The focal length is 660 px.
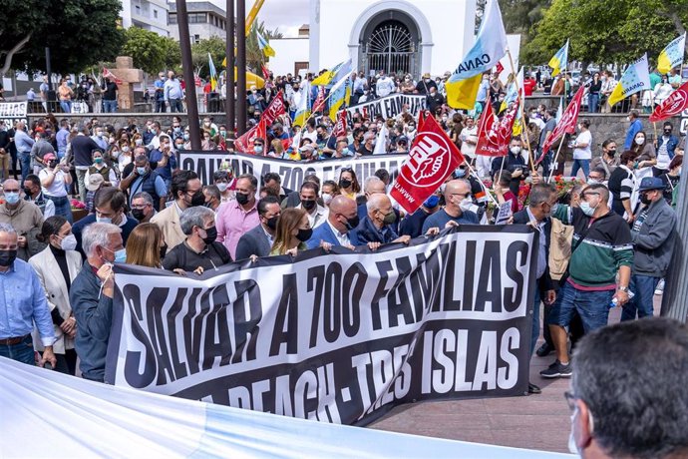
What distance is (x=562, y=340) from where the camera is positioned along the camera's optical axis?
6.05 m

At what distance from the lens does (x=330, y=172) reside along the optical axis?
860 cm

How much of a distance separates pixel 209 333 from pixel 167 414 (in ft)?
2.71

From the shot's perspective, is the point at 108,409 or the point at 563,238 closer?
the point at 108,409

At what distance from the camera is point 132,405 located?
10.9 feet

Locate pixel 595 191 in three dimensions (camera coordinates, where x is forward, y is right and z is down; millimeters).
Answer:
(5703, 2161, -330)

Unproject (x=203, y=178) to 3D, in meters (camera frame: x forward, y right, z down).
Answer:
(9.12, -1.92, -0.71)

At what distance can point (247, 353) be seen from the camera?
4.25 m

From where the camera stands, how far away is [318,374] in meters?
4.60

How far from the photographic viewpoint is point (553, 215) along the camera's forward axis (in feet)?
21.2

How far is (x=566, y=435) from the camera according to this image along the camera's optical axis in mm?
5016

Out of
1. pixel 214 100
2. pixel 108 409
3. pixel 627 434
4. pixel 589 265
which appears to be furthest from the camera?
pixel 214 100

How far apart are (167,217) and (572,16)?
111 ft

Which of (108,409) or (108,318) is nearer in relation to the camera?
(108,409)

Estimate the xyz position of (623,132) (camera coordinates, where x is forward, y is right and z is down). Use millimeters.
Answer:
(22609, 9518, -3308)

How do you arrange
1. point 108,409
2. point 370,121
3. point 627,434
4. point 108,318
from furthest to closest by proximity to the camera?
point 370,121 > point 108,318 > point 108,409 > point 627,434

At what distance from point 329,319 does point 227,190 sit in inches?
171

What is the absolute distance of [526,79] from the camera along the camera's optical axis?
2628cm

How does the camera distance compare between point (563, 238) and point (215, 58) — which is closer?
point (563, 238)

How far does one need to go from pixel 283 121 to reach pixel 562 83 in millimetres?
10294

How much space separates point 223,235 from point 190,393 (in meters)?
2.98

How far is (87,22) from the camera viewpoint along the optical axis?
118ft

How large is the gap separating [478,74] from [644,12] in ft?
91.8
